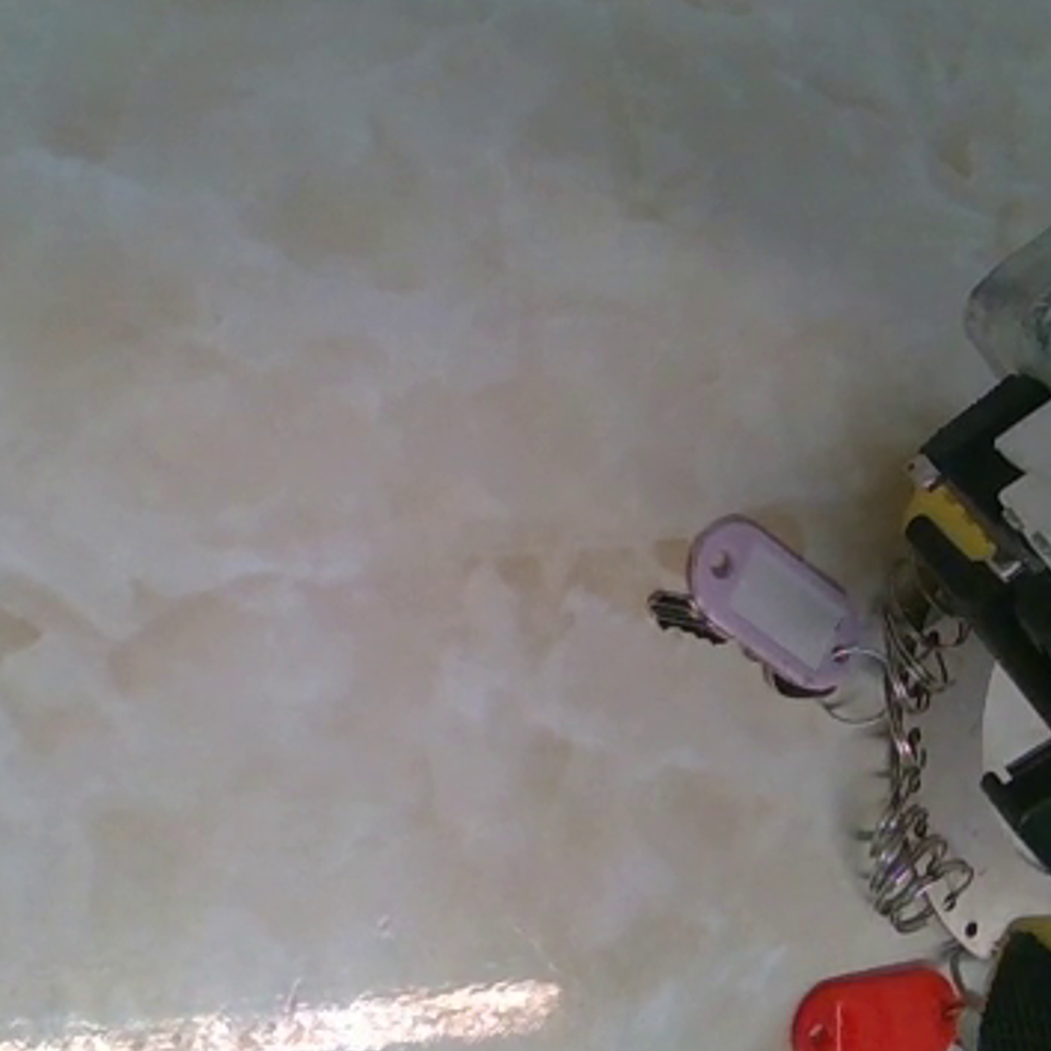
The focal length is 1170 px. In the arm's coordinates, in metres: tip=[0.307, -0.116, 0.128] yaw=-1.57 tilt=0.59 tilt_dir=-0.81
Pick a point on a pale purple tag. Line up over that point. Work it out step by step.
Pale purple tag: at (776, 598)
Where the gripper would land: (107, 705)
Gap right in the picture ≈ 0.142 m
Gap up in the picture ≈ 0.013 m
Picture right, in the arm's axes = (cos(yaw), sin(yaw)) = (cos(-1.57), sin(-1.57)) = (0.001, -1.000)
Picture up, in the arm's axes = (-sin(yaw), cos(yaw)) = (1.000, 0.001)
Move = gap right × picture right + gap up × picture up = 0.142 × (0.001, -1.000) + 0.013 × (1.000, 0.001) = (0.013, -0.142) m
Goal = tip + move = (0.307, -0.116) + (0.013, -0.142) = (0.320, -0.258) m
Distance to move = √(0.013² + (-0.142)²) = 0.143 m
Lined up to begin with (within 0.02 m)? 0.143 ≥ 0.02, so no
